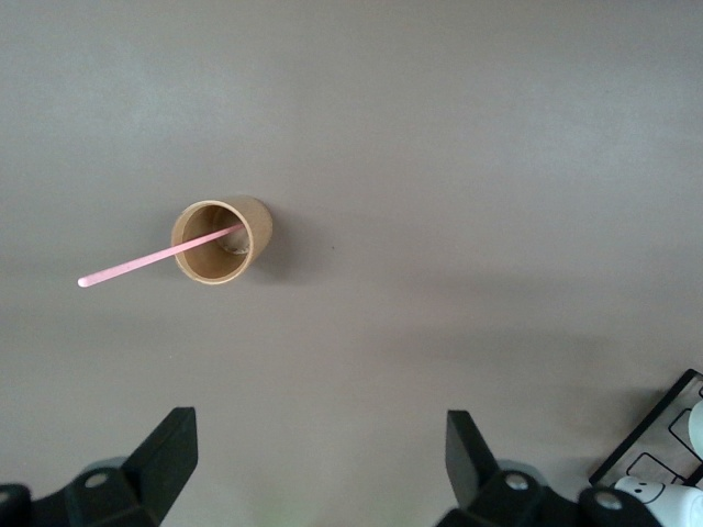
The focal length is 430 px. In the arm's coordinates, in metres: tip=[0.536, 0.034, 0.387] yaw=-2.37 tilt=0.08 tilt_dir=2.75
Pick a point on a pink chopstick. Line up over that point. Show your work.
Pink chopstick: at (99, 277)
Going straight down, the gripper lands at: (333, 255)
Offset right in the image ≈ -0.175 m
Offset up in the image ≈ 0.024 m, after correcting for the viewing angle (in raw pixels, the point is below the landing spot)
Image right, in the arm's axes = (cos(yaw), sin(yaw)) = (cos(-2.37), sin(-2.37)) = (-0.717, -0.697)
Image up, in the arm's axes = (-sin(yaw), cos(yaw)) = (0.697, -0.717)
Move = offset right × image right + offset up × image up = -0.175 × (-0.717, -0.697) + 0.024 × (0.697, -0.717) = (0.142, 0.105) m
Target = tip + move = (0.536, 0.034) + (0.142, 0.105) = (0.678, 0.139) m
Length of the move = √(0.142² + 0.105²) = 0.177 m
Already lined up (within 0.02 m)? 0.177 ≥ 0.02, so no
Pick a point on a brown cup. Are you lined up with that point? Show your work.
Brown cup: at (215, 262)
Going straight down, the gripper lands at: (333, 255)
Offset right in the image ≈ -0.129 m
Offset up in the image ≈ 0.006 m
Image right, in the arm's axes = (cos(yaw), sin(yaw)) = (cos(-2.37), sin(-2.37)) = (-0.717, -0.697)
Image up, in the arm's axes = (-sin(yaw), cos(yaw)) = (0.697, -0.717)
Move = offset right × image right + offset up × image up = -0.129 × (-0.717, -0.697) + 0.006 × (0.697, -0.717) = (0.097, 0.086) m
Target = tip + move = (0.536, 0.034) + (0.097, 0.086) = (0.633, 0.120) m
Length of the move = √(0.097² + 0.086²) = 0.130 m
Lined up (within 0.02 m)? 0.130 ≥ 0.02, so no
